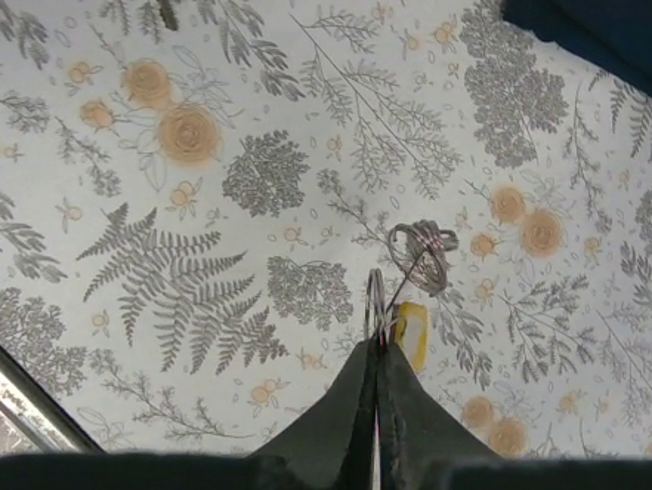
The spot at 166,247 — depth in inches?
16.2
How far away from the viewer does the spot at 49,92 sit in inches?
15.2
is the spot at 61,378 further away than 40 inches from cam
Nope
